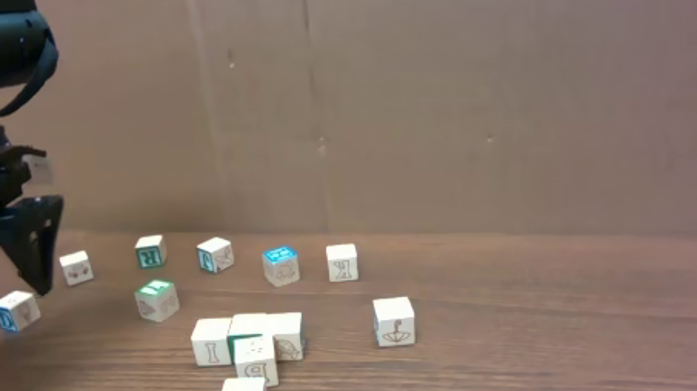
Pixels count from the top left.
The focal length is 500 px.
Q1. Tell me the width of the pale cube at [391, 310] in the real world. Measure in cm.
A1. 3.3 cm, roughly.

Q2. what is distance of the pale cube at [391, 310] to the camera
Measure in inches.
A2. 16.4 in, roughly.

